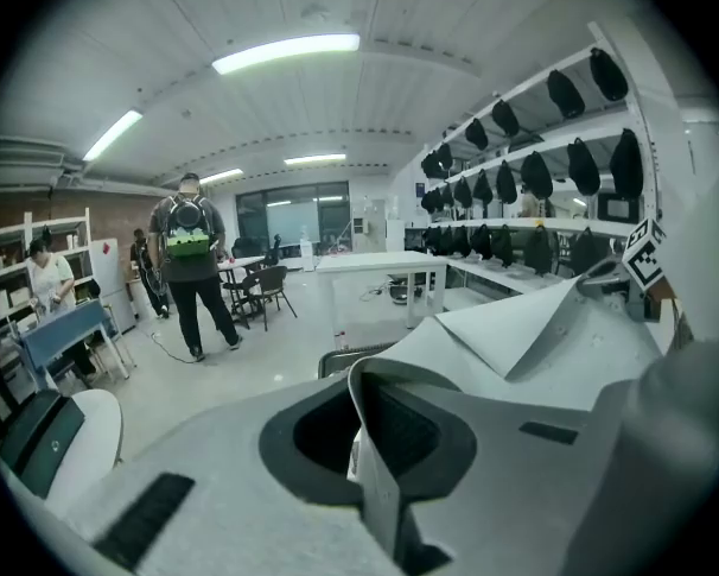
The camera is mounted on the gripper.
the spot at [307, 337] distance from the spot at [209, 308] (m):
0.97
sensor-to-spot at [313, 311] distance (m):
2.31
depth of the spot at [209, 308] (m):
1.34
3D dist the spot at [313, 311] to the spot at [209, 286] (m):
1.28
